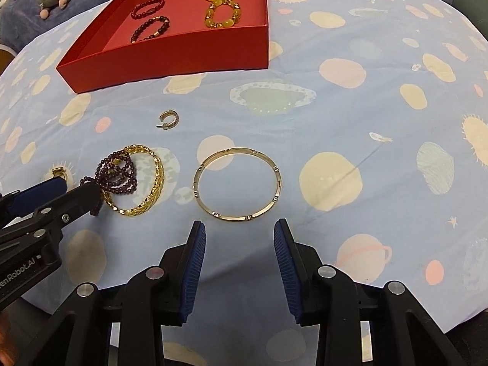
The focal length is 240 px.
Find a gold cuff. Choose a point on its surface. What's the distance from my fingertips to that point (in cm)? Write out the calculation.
Where the fingertips would meet: pixel (240, 235), depth ≈ 12.9 cm
Gold cuff: pixel (219, 154), depth ≈ 17.7 cm
Forward = object depth − fingertip depth = 17.7 − 12.9 = 4.8 cm
Right of the fingertips ≈ -1.6 cm
Down from the fingertips ≈ -4.7 cm
Distance = √(forward² + right² + down²) = √(4.8² + (-1.6)² + (-4.7)²) = 6.9 cm
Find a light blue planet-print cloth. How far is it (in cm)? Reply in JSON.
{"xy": [400, 134], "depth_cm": 16.5}
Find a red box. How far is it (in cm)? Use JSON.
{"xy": [102, 59], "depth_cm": 19.3}
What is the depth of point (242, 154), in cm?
17.5
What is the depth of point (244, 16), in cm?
25.8
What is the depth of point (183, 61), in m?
0.204
